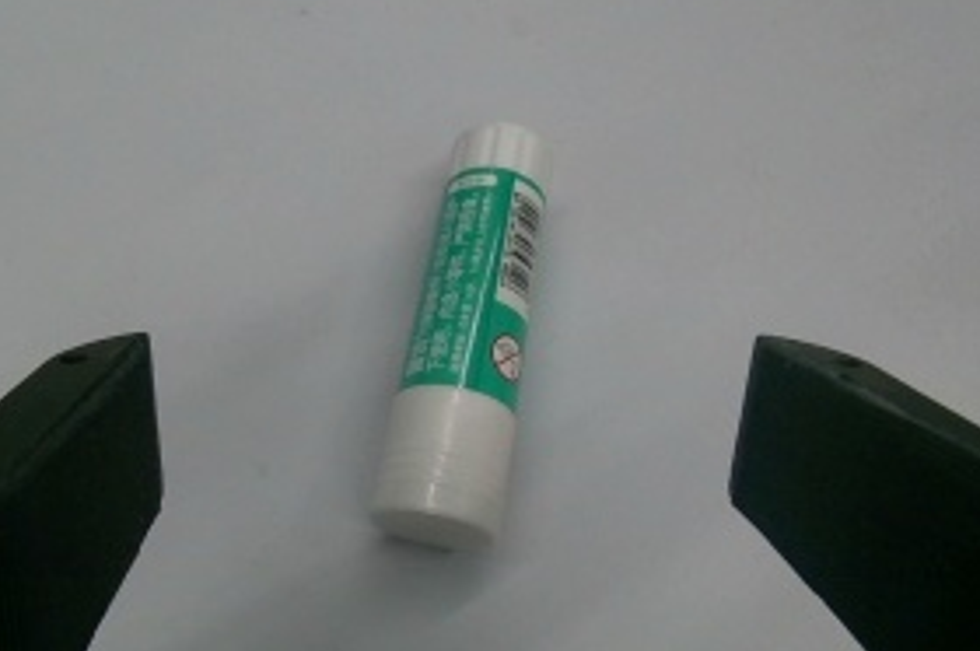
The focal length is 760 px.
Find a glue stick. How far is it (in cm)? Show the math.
Pixel: (453, 414)
Edge pixels: (415, 324), (521, 345)
Apparent size = √((521 - 415)² + (345 - 324)²) = 108 px
Actual size ≈ 2.2 cm
Depth = focal length · actual size / apparent size = 760 · 2.2 / 108 = 15.5 cm
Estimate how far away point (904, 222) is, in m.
0.207
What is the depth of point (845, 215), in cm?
20.6
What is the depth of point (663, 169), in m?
0.208
